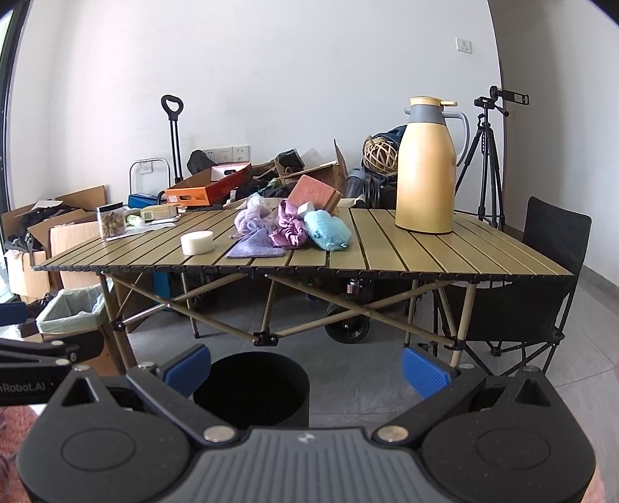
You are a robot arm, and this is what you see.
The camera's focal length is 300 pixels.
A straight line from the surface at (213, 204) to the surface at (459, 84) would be 1406mm long.
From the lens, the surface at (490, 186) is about 1288mm away.
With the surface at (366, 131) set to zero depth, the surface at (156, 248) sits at -843mm.
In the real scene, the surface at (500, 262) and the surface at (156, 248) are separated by 675mm, point to point.
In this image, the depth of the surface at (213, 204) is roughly 1051mm.
